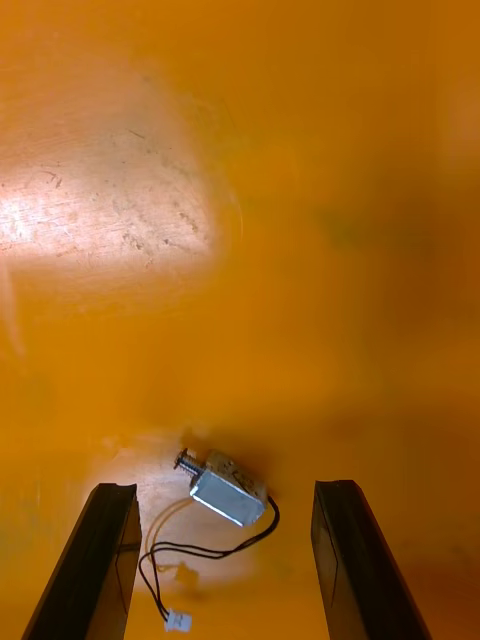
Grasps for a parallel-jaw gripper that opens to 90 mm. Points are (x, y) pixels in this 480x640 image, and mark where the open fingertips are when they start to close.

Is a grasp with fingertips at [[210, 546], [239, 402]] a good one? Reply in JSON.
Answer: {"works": true}

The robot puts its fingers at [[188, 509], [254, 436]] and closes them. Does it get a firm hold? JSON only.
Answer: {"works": true}

